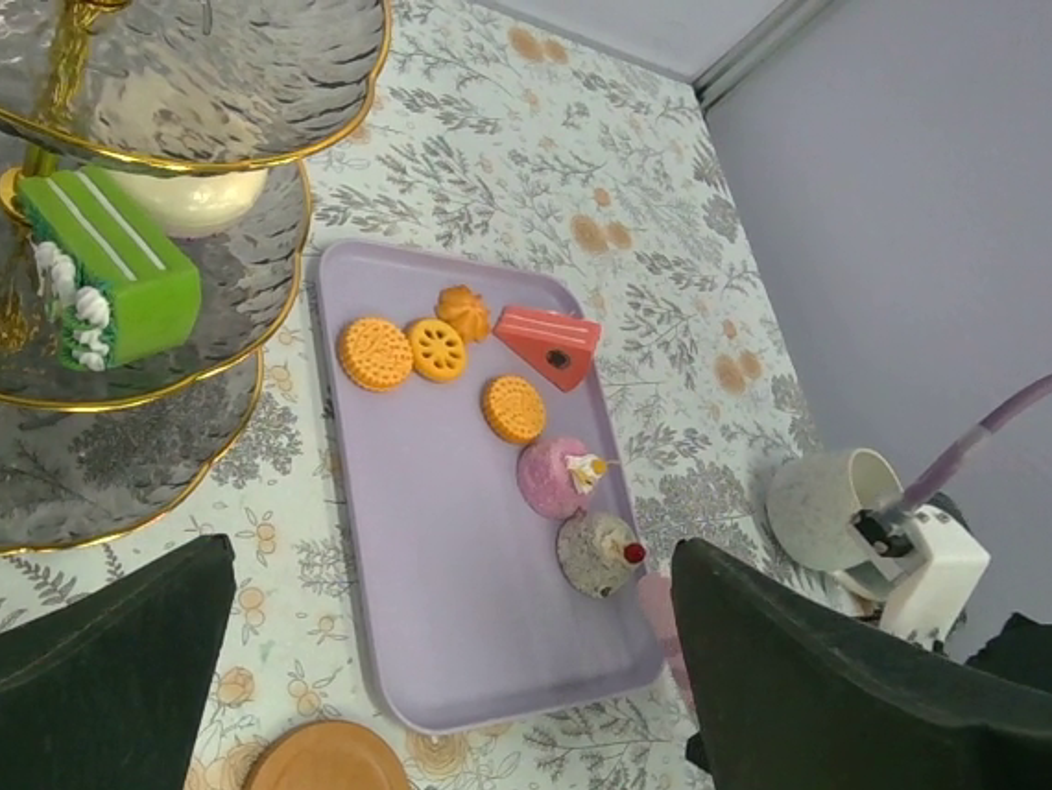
### Reading the picture like a line of English text, which of the pink cupcake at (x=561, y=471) or the green cake would you reach first?
the green cake

### To touch the green cake, would the camera have to travel farther than the pink cupcake is from it?
no

### If a divider is placed between the pink cupcake and the green cake, on which side of it in the image does the green cake end up, right or left?
left

### To focus on the pink cupcake instead of the green cake, should a photographer set the lens farther or nearer?
farther

### Suppose the picture is drawn on a screen starting at its bottom row. Which shows up first, the pink cupcake or the green cake?
the pink cupcake

